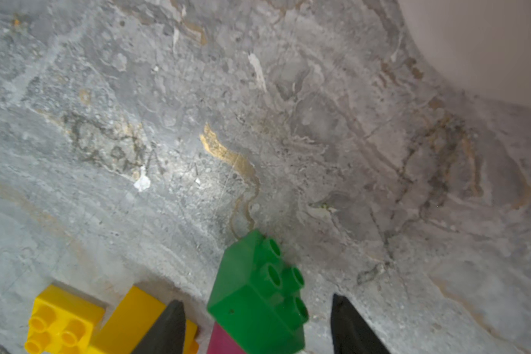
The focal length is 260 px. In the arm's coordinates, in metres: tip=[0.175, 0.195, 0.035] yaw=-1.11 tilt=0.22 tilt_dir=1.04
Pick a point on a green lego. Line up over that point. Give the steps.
Green lego: at (257, 309)
Spot straight below the gripper: (252, 313)
Gap right in the picture ≈ 0.003 m
Gap up in the picture ≈ 0.009 m
Picture right, in the arm's axes = (cos(yaw), sin(yaw)) = (cos(-1.11), sin(-1.11)) = (0.445, -0.896)
Picture up, in the arm's axes = (-sin(yaw), cos(yaw)) = (0.896, 0.445)
Move = gap right * picture right + gap up * picture up = 0.003 * (0.445, -0.896) + 0.009 * (0.896, 0.445) = (0.009, 0.001) m
New position = tip + move = (0.175, 0.195) + (0.009, 0.001) = (0.184, 0.196) m
Distance to move = sqrt(0.009^2 + 0.001^2) = 0.009 m
Lined up already (within 0.02 m)? 0.009 < 0.02, so yes
